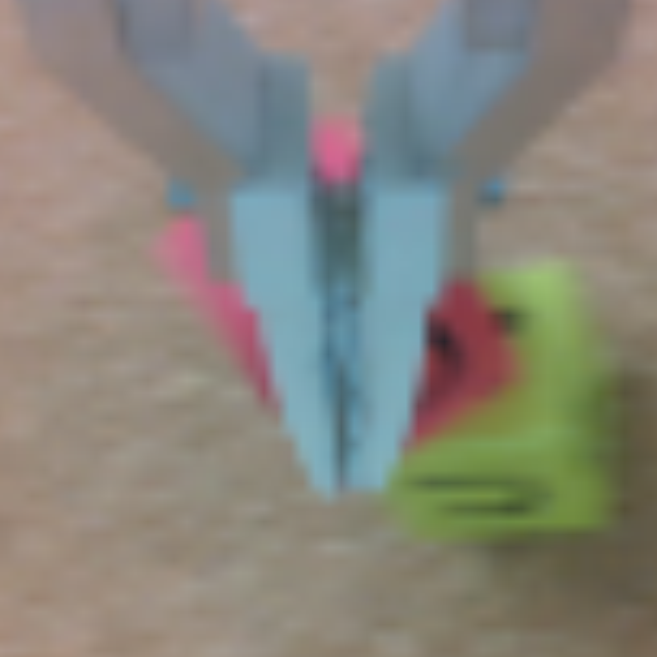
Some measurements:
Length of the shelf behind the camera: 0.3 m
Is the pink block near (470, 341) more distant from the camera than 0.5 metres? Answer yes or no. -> no
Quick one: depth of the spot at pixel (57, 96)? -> 0.326 metres
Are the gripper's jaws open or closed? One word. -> Closed
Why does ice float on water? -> Ice floats because it is less dense than liquid water.
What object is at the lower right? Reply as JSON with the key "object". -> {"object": "green block"}
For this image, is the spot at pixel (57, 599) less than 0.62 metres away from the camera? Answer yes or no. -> yes
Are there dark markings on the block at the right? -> Yes, there are.
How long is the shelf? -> 0.3 m
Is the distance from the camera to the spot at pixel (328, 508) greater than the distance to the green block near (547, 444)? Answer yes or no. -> yes
